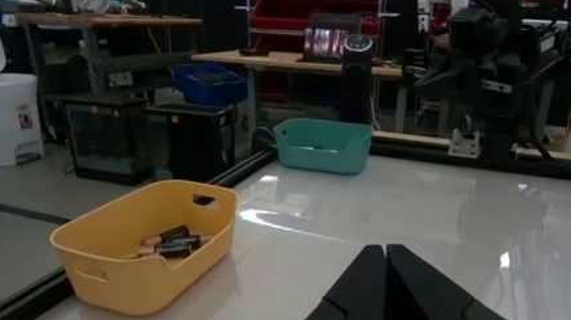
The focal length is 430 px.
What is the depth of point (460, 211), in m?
0.559
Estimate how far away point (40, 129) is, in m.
3.136
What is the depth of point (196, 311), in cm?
35.1
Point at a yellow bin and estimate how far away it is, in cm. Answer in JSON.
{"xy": [131, 286], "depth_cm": 32.4}
